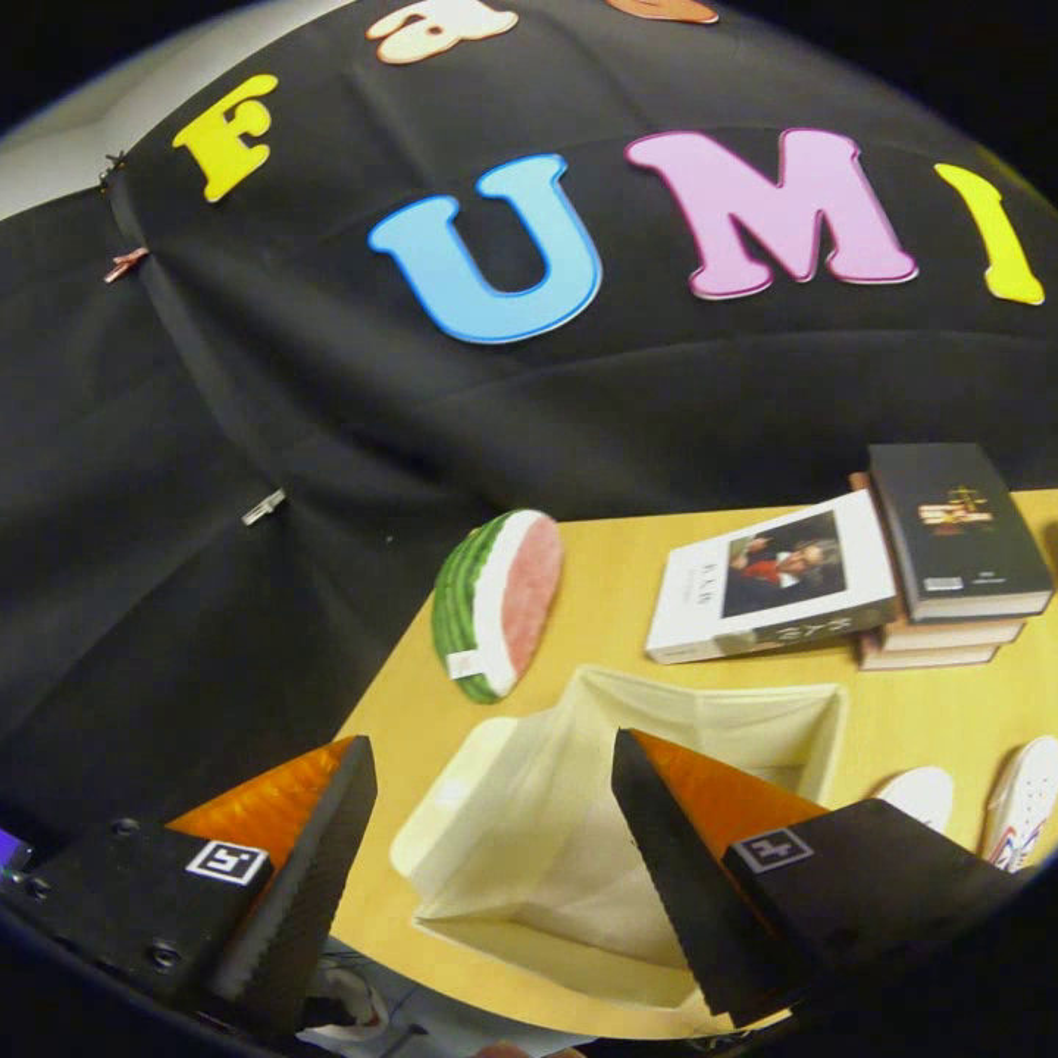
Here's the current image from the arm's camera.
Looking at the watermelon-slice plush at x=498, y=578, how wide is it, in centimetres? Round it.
around 15 centimeters
